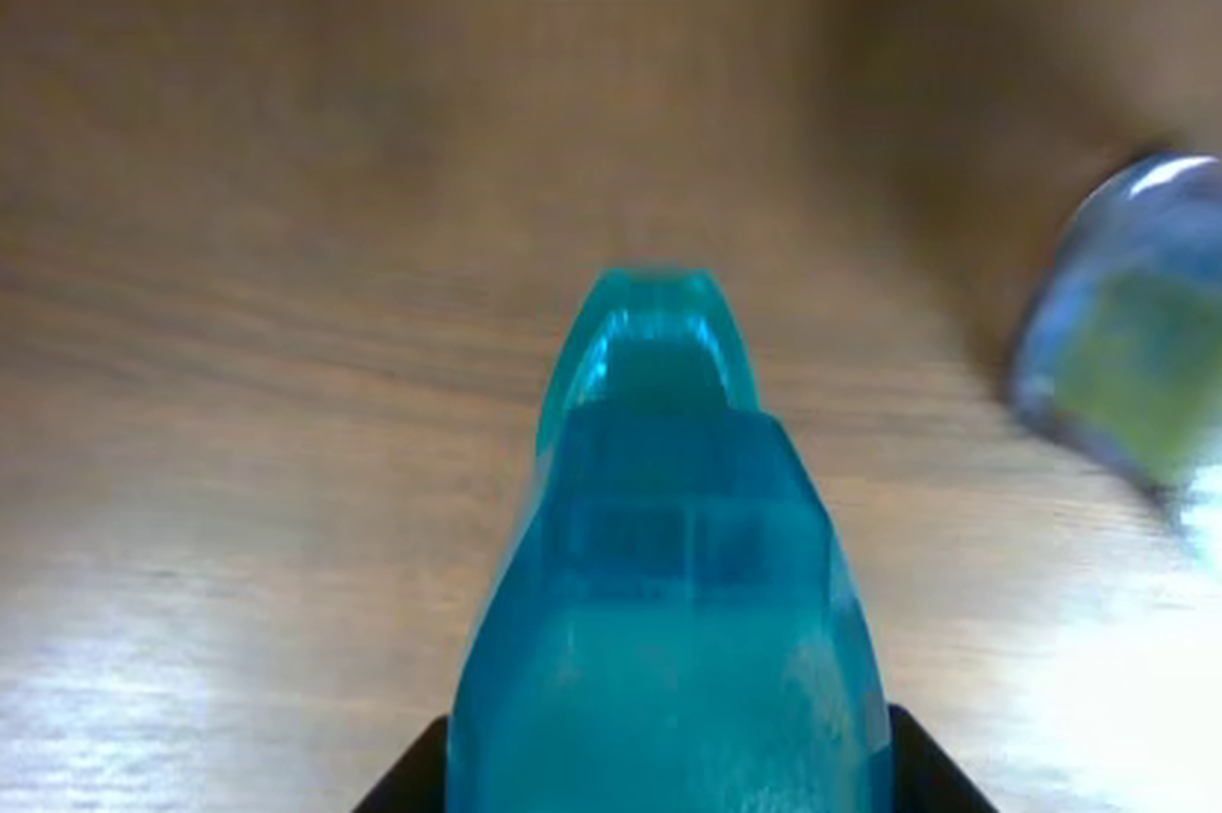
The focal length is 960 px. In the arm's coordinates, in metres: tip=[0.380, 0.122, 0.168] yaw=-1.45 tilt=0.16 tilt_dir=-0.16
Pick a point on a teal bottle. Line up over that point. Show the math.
Teal bottle: at (666, 726)
Where the gripper would land: (653, 348)
Offset right in the image ≈ -0.001 m
Offset up in the image ≈ 0.021 m (as if seen from straight overhead; perspective puts the point's pixel below the landing spot)
Image right, in the arm's axes = (cos(yaw), sin(yaw)) = (cos(-1.45), sin(-1.45)) = (0.121, -0.993)
Image up, in the arm's axes = (-sin(yaw), cos(yaw)) = (0.993, 0.121)
Move = offset right · image right + offset up · image up = -0.001 · (0.121, -0.993) + 0.021 · (0.993, 0.121) = (0.021, 0.004) m
Goal = tip + move = (0.380, 0.122) + (0.021, 0.004) = (0.401, 0.126) m
Length of the move = √(0.021² + 0.004²) = 0.021 m
Lined up before moving (within 0.02 m)? 0.021 ≥ 0.02, so no
